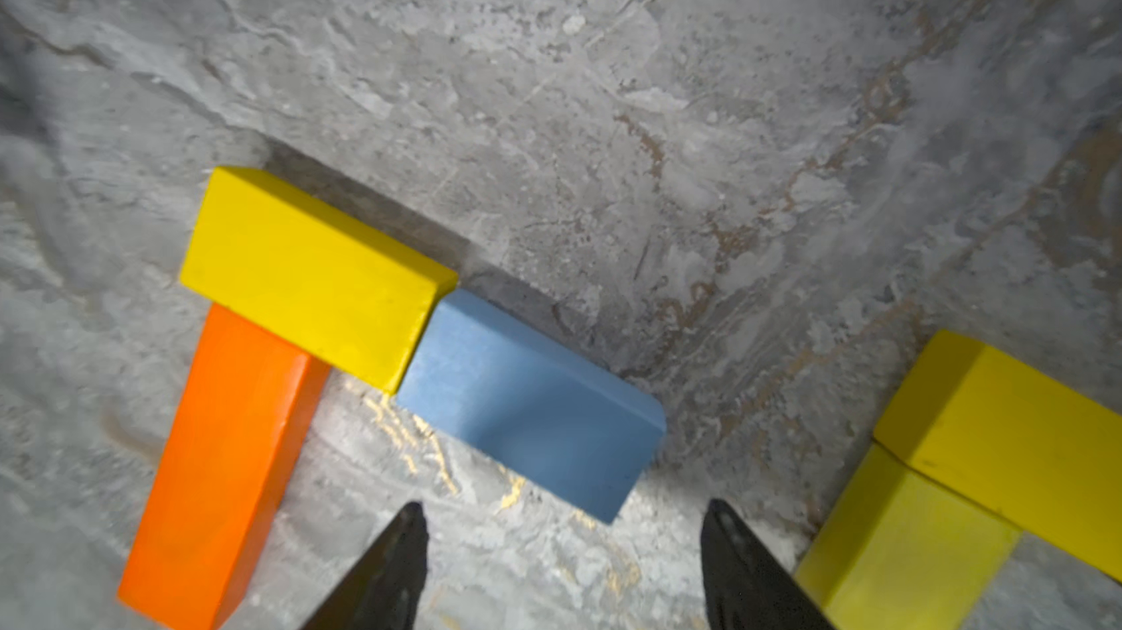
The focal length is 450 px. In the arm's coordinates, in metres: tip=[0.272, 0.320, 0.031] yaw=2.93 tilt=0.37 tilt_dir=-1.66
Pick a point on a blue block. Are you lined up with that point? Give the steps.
Blue block: pixel (530, 402)
Spot straight below the gripper: (572, 495)
Gap right in the image ≈ -0.011 m
Gap up in the image ≈ 0.021 m
Image right, in the arm's axes = (cos(yaw), sin(yaw)) = (cos(2.93), sin(2.93)) = (-0.978, 0.210)
Image up, in the arm's axes = (-sin(yaw), cos(yaw)) = (-0.210, -0.978)
Move = gap right × image right + gap up × image up = -0.011 × (-0.978, 0.210) + 0.021 × (-0.210, -0.978) = (0.006, -0.023) m
Target = tip + move = (0.272, 0.320) + (0.006, -0.023) = (0.278, 0.297) m
Distance to move = √(0.006² + (-0.023)²) = 0.024 m
Lined up (within 0.02 m)? 0.024 ≥ 0.02, so no
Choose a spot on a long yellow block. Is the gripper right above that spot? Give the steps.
Long yellow block: pixel (901, 561)
Spot straight below the gripper: (572, 495)
Gap right in the image ≈ 0.076 m
Gap up in the image ≈ -0.011 m
Image right, in the arm's axes = (cos(yaw), sin(yaw)) = (cos(2.93), sin(2.93)) = (-0.978, 0.210)
Image up, in the arm's axes = (-sin(yaw), cos(yaw)) = (-0.210, -0.978)
Move = gap right × image right + gap up × image up = 0.076 × (-0.978, 0.210) + (-0.011) × (-0.210, -0.978) = (-0.072, 0.027) m
Target = tip + move = (0.272, 0.320) + (-0.072, 0.027) = (0.200, 0.347) m
Distance to move = √((-0.072)² + 0.027²) = 0.077 m
Lined up (within 0.02 m)? 0.077 ≥ 0.02, so no
